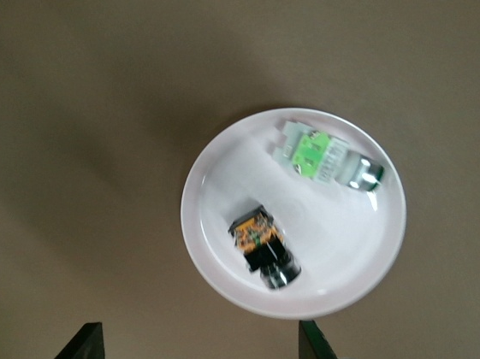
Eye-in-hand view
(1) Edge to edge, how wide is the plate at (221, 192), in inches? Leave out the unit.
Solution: 7.3
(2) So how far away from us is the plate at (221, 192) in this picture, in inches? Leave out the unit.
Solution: 11.7
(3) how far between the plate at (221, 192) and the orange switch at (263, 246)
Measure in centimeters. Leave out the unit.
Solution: 6.2
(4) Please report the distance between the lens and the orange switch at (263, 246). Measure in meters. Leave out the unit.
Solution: 0.275
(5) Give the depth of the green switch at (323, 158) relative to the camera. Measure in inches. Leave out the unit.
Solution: 9.7
